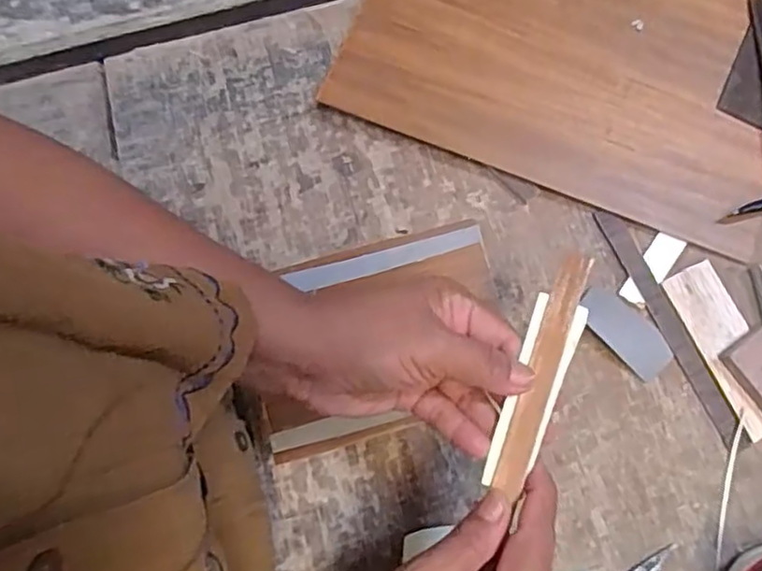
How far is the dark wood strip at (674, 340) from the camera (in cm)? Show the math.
Endpoints: (604, 212), (733, 434)
Actual span ≈ 18.7 cm
Apparent span = √((733 − 604)² + (434 − 212)²) = 257 px
Focal length ≈ 640 px
Distance = focal length × actual span ÷ apparent span = 640 × 18.7 ÷ 257 = 46.6 cm
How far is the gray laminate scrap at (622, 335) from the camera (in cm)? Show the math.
Endpoints: (587, 292), (665, 369)
Actual span ≈ 8.0 cm
Apparent span = √((665 − 587)² + (369 − 292)²) = 110 px
Distance = focal length × actual span ÷ apparent span = 640 × 8.0 ÷ 110 = 46.5 cm
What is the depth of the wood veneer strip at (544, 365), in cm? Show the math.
Endpoints: (580, 255), (501, 495)
Actual span ≈ 12.8 cm
Apparent span = √((580 − 501)² + (495 − 255)²) = 253 px
Distance = focal length × actual span ÷ apparent span = 640 × 12.8 ÷ 253 = 32.4 cm
